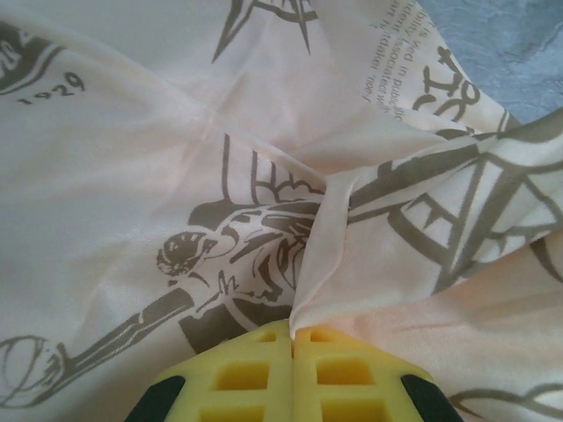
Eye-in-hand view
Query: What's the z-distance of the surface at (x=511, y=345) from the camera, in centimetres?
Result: The camera is 7.3 cm from the surface at (x=511, y=345).
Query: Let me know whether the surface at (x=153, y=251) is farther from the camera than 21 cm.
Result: no
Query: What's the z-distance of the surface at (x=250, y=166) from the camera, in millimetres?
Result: Its depth is about 116 mm.
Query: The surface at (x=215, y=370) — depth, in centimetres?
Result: Somewhere near 6.7 cm.
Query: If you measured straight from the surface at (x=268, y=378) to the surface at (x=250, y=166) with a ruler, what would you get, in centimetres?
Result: My estimate is 7.1 cm.
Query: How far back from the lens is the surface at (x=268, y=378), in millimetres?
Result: Approximately 63 mm.
